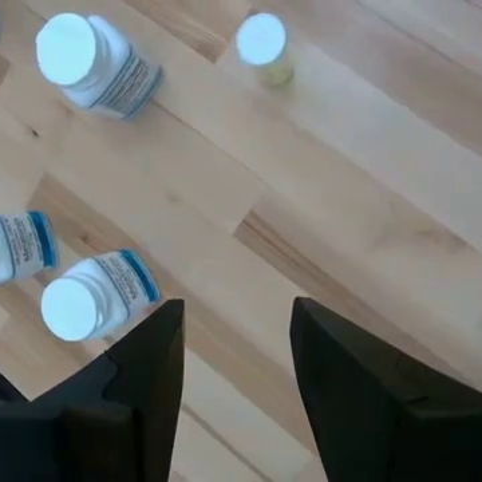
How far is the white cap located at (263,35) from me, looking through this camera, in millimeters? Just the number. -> 229
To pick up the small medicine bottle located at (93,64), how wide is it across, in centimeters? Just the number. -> 5.0
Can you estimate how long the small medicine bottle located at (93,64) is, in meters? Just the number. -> 0.084
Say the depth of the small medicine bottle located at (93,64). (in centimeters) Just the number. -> 23.8
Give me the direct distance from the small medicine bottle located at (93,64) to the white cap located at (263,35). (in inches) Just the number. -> 3.7
